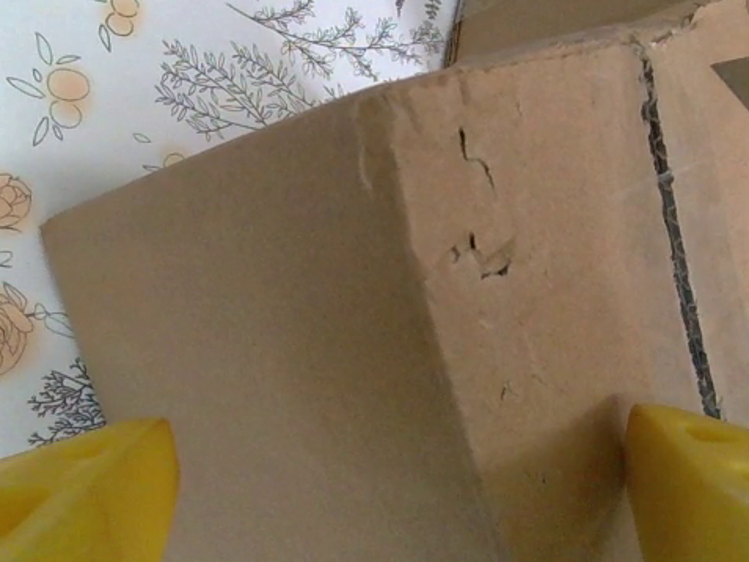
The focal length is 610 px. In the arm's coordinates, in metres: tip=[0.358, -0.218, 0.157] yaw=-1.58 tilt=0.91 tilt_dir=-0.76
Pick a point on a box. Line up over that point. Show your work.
Box: at (347, 314)
Spot straight below the gripper: (394, 442)
Gap right in the picture ≈ -0.017 m
Gap up in the picture ≈ 0.019 m
Picture right, in the arm's axes = (cos(yaw), sin(yaw)) = (cos(-1.58), sin(-1.58)) = (-0.009, -1.000)
Picture up, in the arm's axes = (-sin(yaw), cos(yaw)) = (1.000, -0.009)
Move = gap right · picture right + gap up · picture up = -0.017 · (-0.009, -1.000) + 0.019 · (1.000, -0.009) = (0.019, 0.017) m
Target = tip + move = (0.358, -0.218) + (0.019, 0.017) = (0.377, -0.201) m
Distance to move = √(0.019² + 0.017²) = 0.025 m
Already lined up (within 0.02 m)? 0.025 ≥ 0.02, so no
